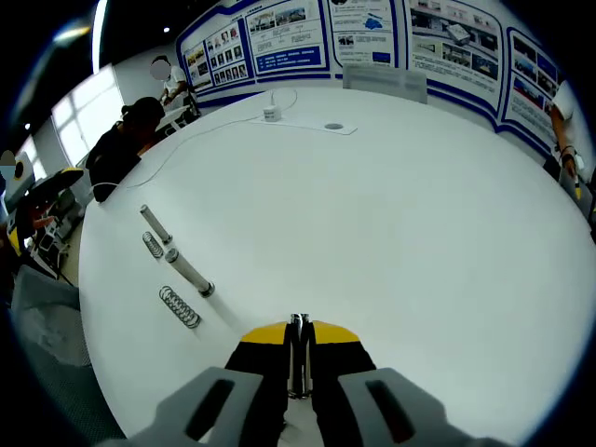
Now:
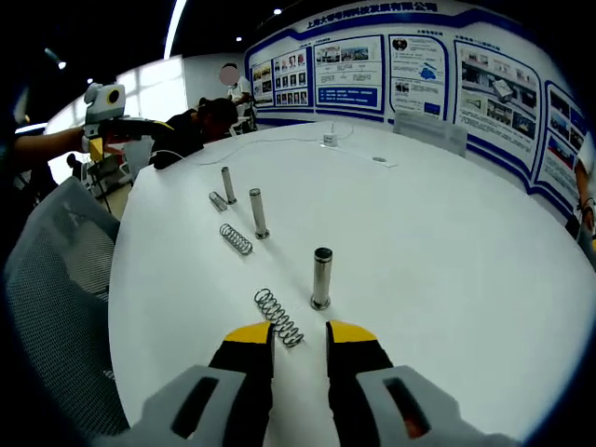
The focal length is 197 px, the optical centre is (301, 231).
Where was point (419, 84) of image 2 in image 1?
[364, 35]
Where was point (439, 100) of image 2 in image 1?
[388, 48]
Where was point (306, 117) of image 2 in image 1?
[249, 90]
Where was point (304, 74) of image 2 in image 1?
[239, 47]
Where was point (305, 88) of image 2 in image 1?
[243, 61]
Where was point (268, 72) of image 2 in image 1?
[202, 54]
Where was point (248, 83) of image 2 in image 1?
[181, 71]
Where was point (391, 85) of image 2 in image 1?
[334, 40]
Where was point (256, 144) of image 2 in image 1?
[192, 141]
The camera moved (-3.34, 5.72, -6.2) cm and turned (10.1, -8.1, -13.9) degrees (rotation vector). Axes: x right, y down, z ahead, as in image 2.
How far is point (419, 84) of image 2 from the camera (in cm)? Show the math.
Match in image 1: (364, 35)
Lens distortion: too large to triangulate
Estimated depth ≈ 130.8 cm
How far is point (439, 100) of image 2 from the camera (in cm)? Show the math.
Match in image 1: (388, 48)
Lens distortion: too large to triangulate
Estimated depth ≈ 124.4 cm
